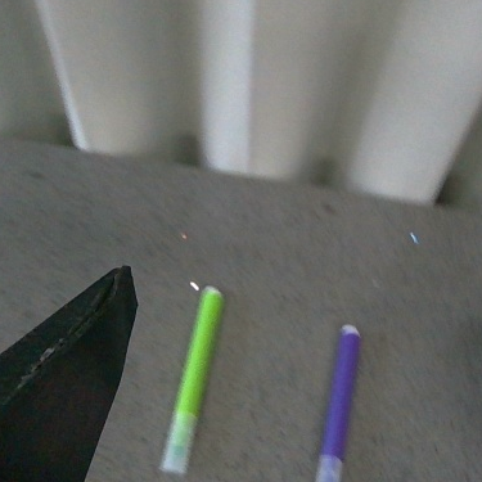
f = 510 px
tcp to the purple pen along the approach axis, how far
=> 13.6 centimetres
